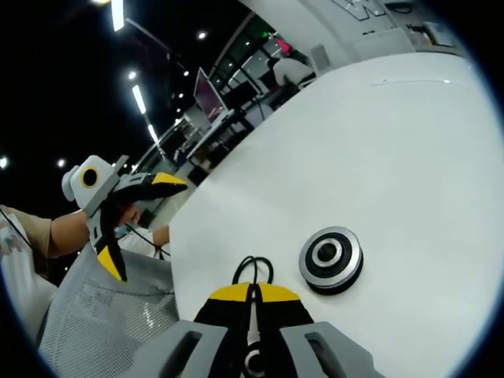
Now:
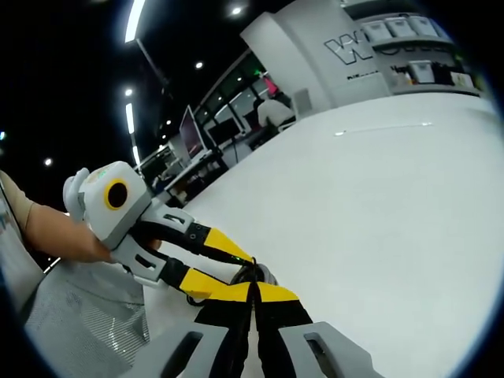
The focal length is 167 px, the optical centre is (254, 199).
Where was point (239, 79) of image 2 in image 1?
[248, 43]
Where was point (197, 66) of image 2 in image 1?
[200, 37]
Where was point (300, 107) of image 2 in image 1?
[318, 63]
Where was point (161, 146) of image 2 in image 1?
[177, 120]
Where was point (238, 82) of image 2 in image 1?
[247, 46]
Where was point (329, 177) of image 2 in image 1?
[385, 127]
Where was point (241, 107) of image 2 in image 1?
[254, 70]
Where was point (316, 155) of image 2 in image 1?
[359, 104]
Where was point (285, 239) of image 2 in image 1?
[355, 203]
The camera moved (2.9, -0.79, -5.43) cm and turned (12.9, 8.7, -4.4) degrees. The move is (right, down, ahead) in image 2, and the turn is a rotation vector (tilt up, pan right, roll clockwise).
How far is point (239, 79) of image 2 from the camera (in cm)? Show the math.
In image 1: (248, 43)
Lens distortion: too large to triangulate
Estimated depth: about 305.2 cm
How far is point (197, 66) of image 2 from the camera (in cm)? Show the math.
In image 1: (200, 37)
Lens distortion: too large to triangulate
Estimated depth: about 232.4 cm
